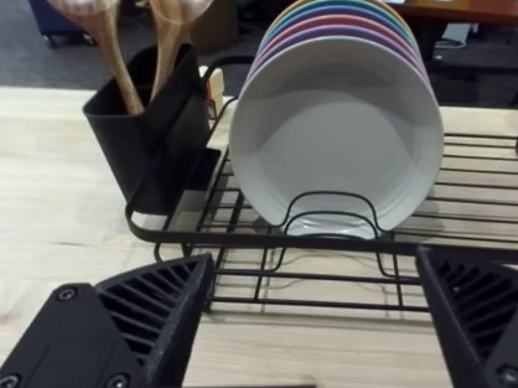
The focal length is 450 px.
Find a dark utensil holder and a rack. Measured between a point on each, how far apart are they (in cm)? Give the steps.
Dark utensil holder: at (153, 141), depth: about 35.5 cm
Rack: at (511, 212), depth: about 45.2 cm
Difference across the image: about 32.8 cm
Depth difference = 45.2 - 35.5 = 9.7 cm
Distance = sqrt(difference across the image^2 + depth difference^2) = sqrt(32.8^2 + 9.7^2) = 34.2 cm
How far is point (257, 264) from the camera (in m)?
0.39
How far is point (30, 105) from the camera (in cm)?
61.8
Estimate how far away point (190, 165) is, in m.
0.43
